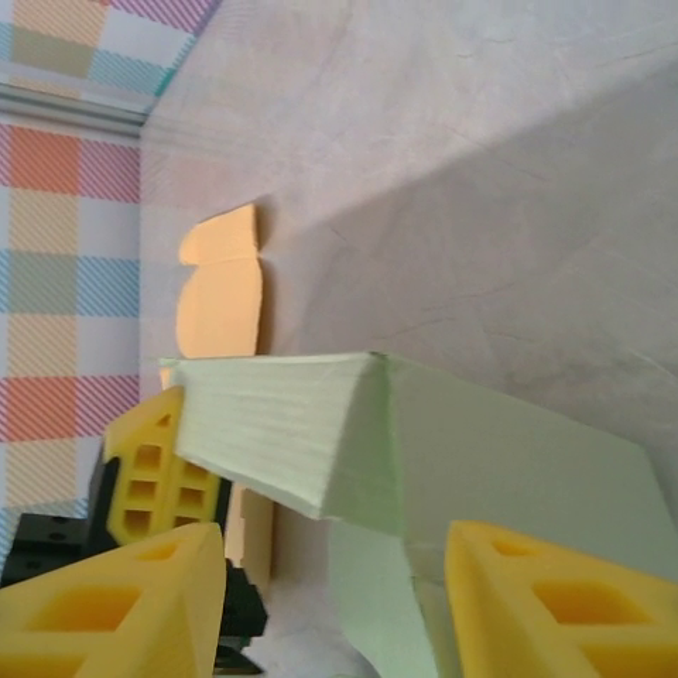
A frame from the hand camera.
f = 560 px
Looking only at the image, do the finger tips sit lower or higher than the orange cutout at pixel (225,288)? In the image, the finger tips appear lower than the orange cutout at pixel (225,288).
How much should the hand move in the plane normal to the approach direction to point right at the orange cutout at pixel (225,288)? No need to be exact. It's 4 in left and 4 in down in the gripper's frame.
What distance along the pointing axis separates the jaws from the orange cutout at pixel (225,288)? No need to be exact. Estimated 15 in.
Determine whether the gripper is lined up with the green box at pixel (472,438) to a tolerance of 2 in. yes
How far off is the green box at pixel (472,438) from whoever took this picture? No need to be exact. I'd estimate 5 in.
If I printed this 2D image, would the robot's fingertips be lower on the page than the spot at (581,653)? No.
